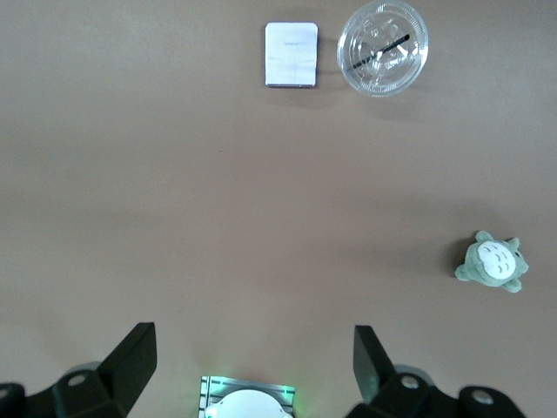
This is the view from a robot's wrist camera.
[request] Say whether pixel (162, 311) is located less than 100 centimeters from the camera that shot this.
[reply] yep
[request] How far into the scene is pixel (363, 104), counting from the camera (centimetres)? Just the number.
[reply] 52.3
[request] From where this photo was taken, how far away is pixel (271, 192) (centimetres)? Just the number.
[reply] 56.9
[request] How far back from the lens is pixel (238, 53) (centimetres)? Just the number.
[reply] 50.5
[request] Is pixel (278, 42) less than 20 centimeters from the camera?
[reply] nope
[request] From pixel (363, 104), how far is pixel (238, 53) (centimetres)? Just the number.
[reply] 20.5
